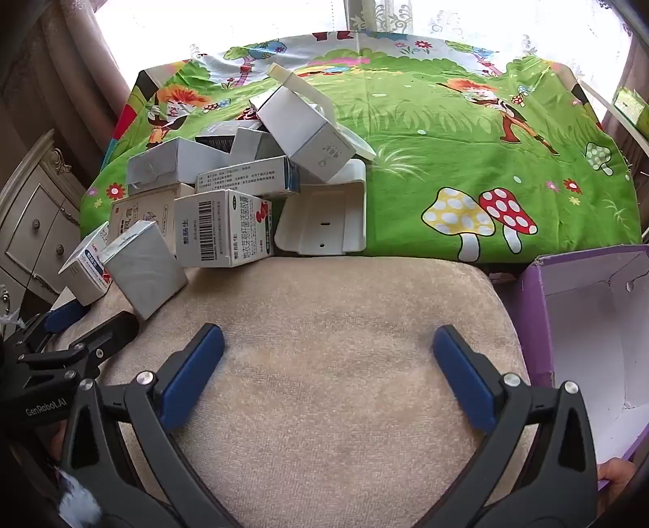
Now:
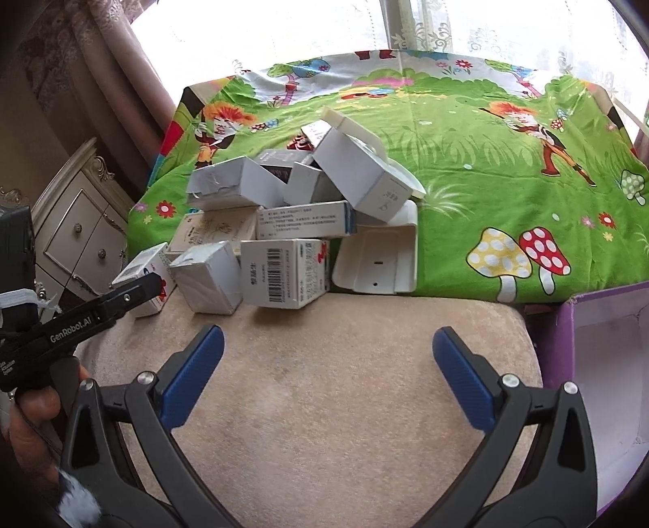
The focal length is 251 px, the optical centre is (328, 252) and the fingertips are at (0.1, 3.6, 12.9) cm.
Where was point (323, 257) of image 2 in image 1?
[263, 217]
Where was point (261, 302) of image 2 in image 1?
[194, 263]
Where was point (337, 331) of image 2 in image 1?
[276, 293]
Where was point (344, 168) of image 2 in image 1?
[287, 124]
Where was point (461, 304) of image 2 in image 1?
[418, 262]
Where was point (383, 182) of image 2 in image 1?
[323, 134]
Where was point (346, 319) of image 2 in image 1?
[287, 279]
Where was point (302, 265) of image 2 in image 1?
[235, 218]
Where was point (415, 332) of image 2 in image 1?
[366, 291]
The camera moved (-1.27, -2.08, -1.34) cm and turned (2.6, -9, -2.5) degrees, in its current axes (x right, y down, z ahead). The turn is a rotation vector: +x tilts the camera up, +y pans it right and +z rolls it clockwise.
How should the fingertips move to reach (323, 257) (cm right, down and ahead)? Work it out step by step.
Same point in image 1: (263, 217)
Lens distortion: small
With the camera's turn undone = (263, 217) rotated by (-2.6, 9, 2.5) degrees = (305, 227)
Parallax in y = 227 - 257 = -30 px
Pixels from centre = 227 - 252 = -25 px
Depth = (focal length * move down - pixels from centre * move ahead) / parallax = (251 * (-2.08) - (-25) * (-1.34)) / (-30) = (-522.08 - 33.5) / (-30) = -555.58 / (-30) = 18.5 cm
Right of the camera = (x - centre x) * depth / focal length = (323 - 328) * 18.5 / 251 = -0.4 cm
Down from the camera = (y - centre y) * depth / focal length = (257 - 252) * 18.5 / 251 = 0.4 cm
From the fingertips = (right, down, depth) - fingertips = (-0.4, 0.4, 18.5) - (0.1, 3.6, 12.9) = (-0.5, -3.2, 5.6) cm
Would the fingertips close on that exact spot? no
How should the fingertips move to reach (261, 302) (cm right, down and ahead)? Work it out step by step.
Same point in image 1: (194, 263)
Lens distortion: large, but it mostly cancels out here
With the camera's turn undone = (194, 263) rotated by (-2.6, 9, 2.5) degrees = (240, 269)
Parallax in y = 269 - 302 = -33 px
Pixels from centre = 269 - 252 = 17 px
Depth = (focal length * move down - pixels from centre * move ahead) / parallax = (251 * (-2.08) - 17 * (-1.34)) / (-33) = (-522.08 - (-22.78)) / (-33) = -499.3 / (-33) = 15.1 cm
Right of the camera ~ -4.2 cm
Down from the camera ~ 3.1 cm
From the fingertips = (right, down, depth) - fingertips = (-4.2, 3.1, 15.1) - (0.1, 3.6, 12.9) = (-4.3, -0.5, 2.2) cm
Would the fingertips close on that exact spot? no
